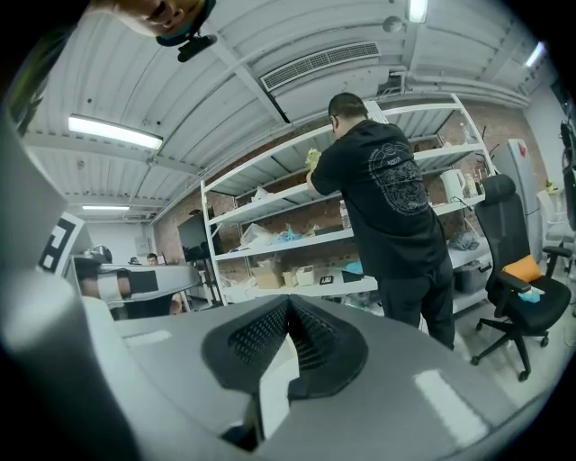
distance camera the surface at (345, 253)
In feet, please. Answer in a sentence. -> It's about 4.8 ft away.
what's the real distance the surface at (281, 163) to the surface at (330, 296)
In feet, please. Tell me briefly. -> Roughly 5.2 ft.
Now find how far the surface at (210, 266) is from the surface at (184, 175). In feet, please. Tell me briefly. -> About 6.8 ft, straight-line.
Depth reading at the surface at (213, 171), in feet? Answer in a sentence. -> It's roughly 7.1 ft from the lens.
